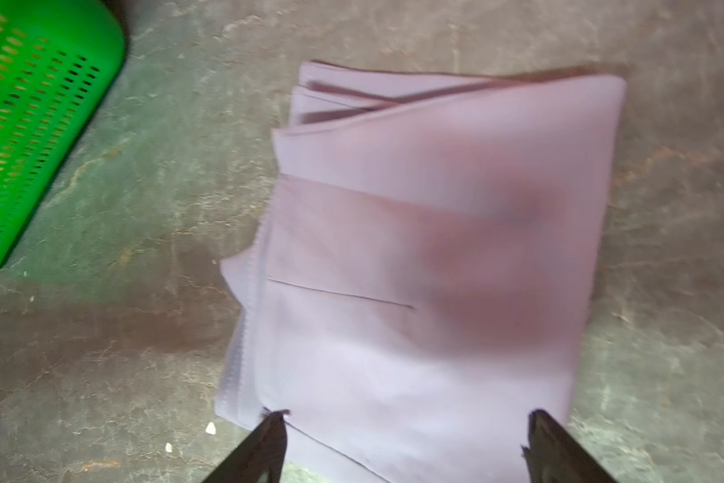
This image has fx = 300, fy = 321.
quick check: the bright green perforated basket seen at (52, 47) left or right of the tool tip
Left.
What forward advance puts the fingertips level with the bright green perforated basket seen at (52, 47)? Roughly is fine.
0.22 meters.
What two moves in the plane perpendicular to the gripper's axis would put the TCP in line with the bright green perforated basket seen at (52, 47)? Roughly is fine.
Left by 0.29 meters and up by 0.12 meters.
